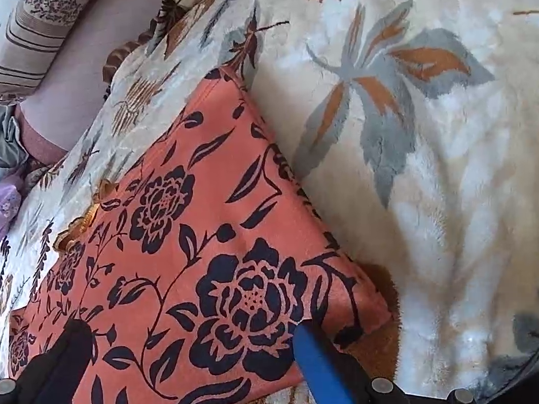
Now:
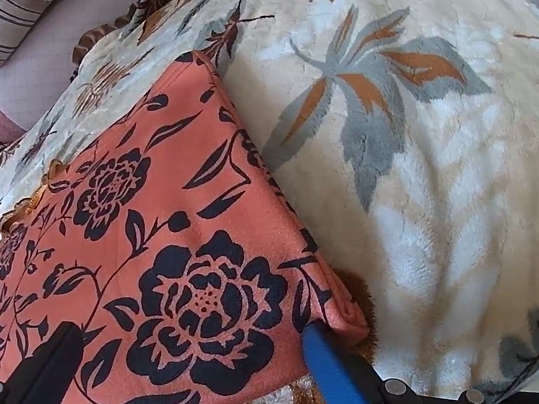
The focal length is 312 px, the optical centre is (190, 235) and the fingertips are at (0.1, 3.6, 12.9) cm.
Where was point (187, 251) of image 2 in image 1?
[235, 258]
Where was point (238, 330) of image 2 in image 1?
[280, 324]
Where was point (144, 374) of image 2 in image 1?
[204, 367]
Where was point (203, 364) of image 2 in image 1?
[252, 354]
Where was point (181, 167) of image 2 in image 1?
[223, 183]
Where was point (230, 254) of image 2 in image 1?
[268, 258]
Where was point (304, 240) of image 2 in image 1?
[327, 240]
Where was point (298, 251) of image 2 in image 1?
[322, 250]
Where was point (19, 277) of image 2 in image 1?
[82, 291]
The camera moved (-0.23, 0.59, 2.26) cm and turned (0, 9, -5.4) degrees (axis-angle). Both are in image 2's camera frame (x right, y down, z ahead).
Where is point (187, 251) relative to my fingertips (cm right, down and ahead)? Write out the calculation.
Same point in image 1: (235, 258)
Lens distortion: small
With the camera's turn undone = (235, 258) rotated by (0, -9, 5.4) degrees = (183, 260)
Shift in y = 260 - 251 = 9 px, too small to triangulate
Estimated depth: about 14.3 cm
Right of the camera = (x - centre x) * depth / focal length = (187 - 190) * 14.3 / 312 = -0.1 cm
Down from the camera = (y - centre y) * depth / focal length = (251 - 235) * 14.3 / 312 = 0.7 cm
Offset = (right, down, depth) - fingertips = (-0.1, 0.7, 14.3) - (0.1, 3.6, 12.9) = (-0.2, -2.9, 1.4) cm
If I closed now, would that point be between the fingertips? no
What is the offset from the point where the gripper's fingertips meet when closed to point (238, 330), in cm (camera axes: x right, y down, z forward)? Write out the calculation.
Same point in image 1: (280, 324)
Lens distortion: too large to triangulate
Estimated depth: about 11.6 cm
Right of the camera: about 1.9 cm
Down from the camera: about 3.7 cm
Offset = (right, down, depth) - fingertips = (1.9, 3.7, 11.6) - (0.1, 3.6, 12.9) = (1.8, 0.1, -1.3) cm
If I closed now, would that point be between the fingertips? yes
